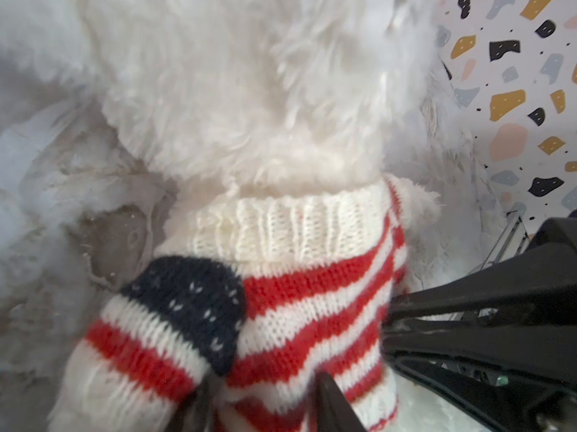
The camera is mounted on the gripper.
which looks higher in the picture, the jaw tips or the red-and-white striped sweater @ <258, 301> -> the red-and-white striped sweater @ <258, 301>
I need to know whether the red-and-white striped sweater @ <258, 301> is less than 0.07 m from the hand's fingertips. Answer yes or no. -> yes
